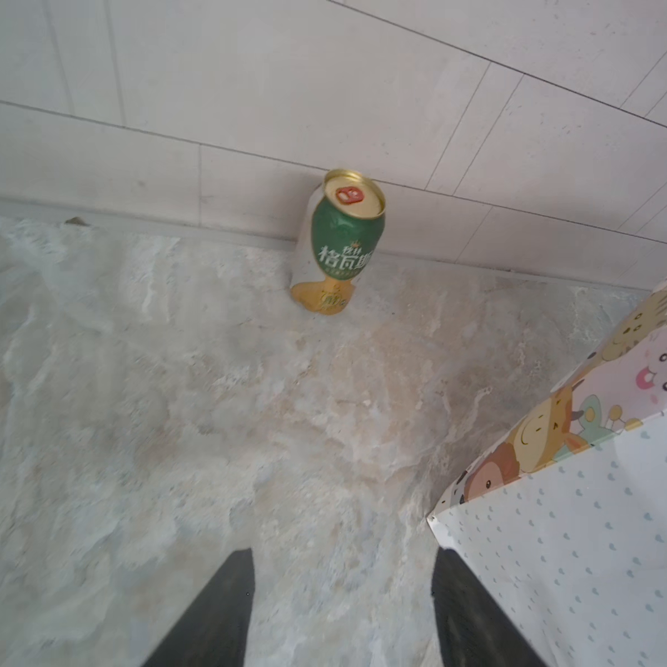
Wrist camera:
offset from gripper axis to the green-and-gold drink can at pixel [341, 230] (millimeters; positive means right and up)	(1, 38)
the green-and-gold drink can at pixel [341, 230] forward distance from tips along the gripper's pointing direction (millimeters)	241
